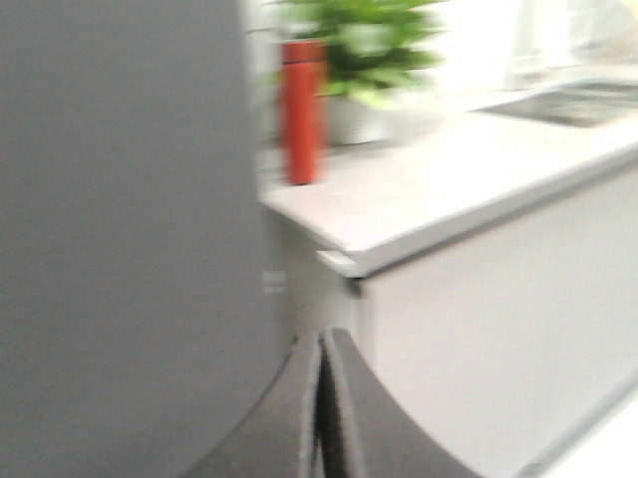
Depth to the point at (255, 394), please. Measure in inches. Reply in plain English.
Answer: The range from the camera to the point at (255, 394) is 22.4 in.
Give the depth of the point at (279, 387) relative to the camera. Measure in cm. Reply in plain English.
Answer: The camera is separated from the point at (279, 387) by 8.6 cm.
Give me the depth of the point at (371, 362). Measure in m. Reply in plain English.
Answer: Seen from the camera, the point at (371, 362) lies at a depth of 0.798 m.
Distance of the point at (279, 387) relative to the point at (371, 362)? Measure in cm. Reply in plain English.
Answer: Measured in 3D, the distance from the point at (371, 362) to the point at (279, 387) is 74.3 cm.
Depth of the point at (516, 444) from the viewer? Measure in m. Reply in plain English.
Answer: Measured from the camera, the point at (516, 444) is 1.221 m away.
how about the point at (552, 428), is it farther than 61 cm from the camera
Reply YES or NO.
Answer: YES
